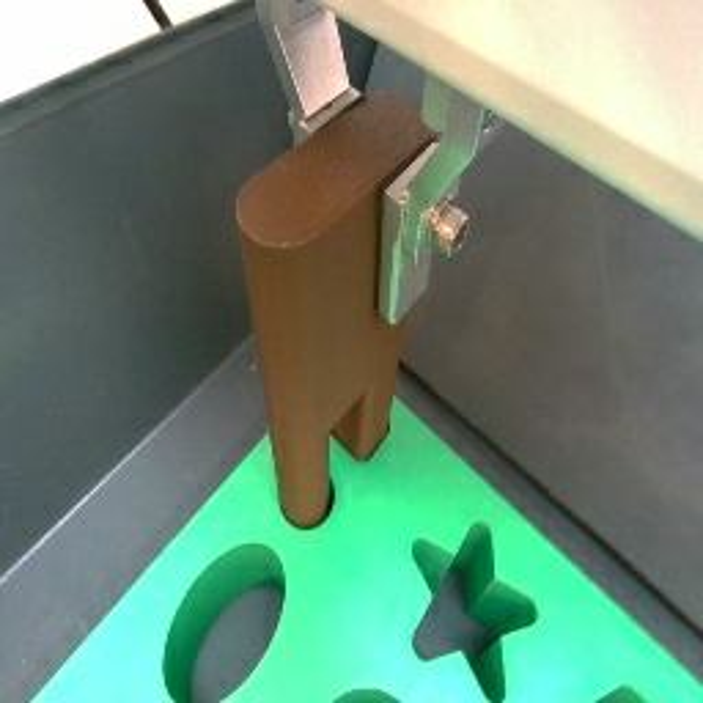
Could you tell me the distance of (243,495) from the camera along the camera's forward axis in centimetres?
20.5

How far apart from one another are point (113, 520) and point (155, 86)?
182mm

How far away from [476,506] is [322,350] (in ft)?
0.390

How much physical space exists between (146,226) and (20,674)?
0.591ft

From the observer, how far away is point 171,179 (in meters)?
0.240

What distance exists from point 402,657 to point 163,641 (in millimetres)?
98

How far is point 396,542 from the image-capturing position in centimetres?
19.8

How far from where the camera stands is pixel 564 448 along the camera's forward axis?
9.98 inches

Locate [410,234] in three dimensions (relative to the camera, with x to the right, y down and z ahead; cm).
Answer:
(1.8, -2.4, 11.7)

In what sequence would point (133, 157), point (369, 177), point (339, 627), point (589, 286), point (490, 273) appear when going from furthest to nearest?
point (490, 273), point (589, 286), point (133, 157), point (339, 627), point (369, 177)

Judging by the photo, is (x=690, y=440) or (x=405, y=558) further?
(x=690, y=440)

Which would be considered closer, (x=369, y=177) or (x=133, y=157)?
(x=369, y=177)

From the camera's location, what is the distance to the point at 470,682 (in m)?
0.172

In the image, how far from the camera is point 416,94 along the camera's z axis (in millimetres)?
293

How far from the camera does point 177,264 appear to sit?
25.7 centimetres

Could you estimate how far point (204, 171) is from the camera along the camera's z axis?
0.831ft

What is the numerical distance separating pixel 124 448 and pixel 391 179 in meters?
0.224

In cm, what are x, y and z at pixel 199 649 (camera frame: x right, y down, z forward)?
(-7.3, 11.2, 21.3)

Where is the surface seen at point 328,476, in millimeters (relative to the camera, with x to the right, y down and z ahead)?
(-7, 41, 185)

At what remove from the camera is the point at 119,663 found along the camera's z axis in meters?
0.170

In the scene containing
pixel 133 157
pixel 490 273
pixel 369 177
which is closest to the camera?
pixel 369 177

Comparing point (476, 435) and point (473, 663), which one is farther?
point (476, 435)
